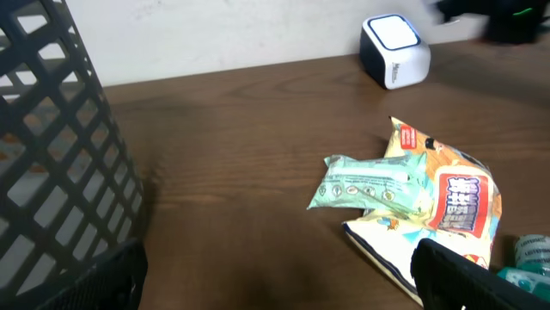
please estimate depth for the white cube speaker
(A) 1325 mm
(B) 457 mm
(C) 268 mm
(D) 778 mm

(B) 457 mm

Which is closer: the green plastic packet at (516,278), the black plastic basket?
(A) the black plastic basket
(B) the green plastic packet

(A) the black plastic basket

